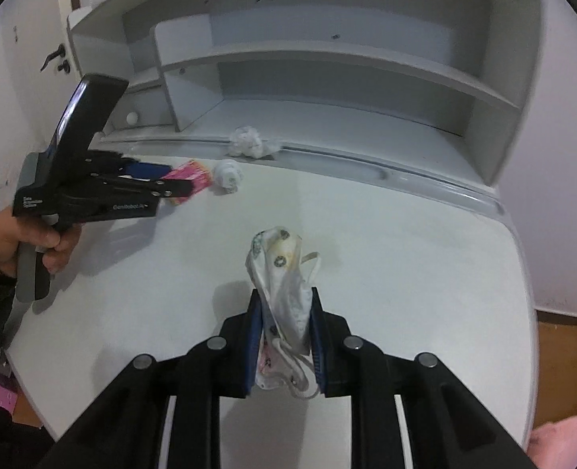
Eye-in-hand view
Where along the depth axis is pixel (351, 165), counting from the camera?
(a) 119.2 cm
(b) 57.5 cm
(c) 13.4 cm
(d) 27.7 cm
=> (d) 27.7 cm
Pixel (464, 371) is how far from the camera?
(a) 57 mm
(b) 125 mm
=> (b) 125 mm
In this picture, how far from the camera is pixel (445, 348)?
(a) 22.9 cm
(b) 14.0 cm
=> (b) 14.0 cm
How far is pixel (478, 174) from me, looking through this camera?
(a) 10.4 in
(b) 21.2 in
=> (a) 10.4 in
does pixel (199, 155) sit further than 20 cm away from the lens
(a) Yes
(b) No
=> (a) Yes
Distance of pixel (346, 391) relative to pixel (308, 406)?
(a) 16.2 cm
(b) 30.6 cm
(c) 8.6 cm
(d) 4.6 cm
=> (c) 8.6 cm
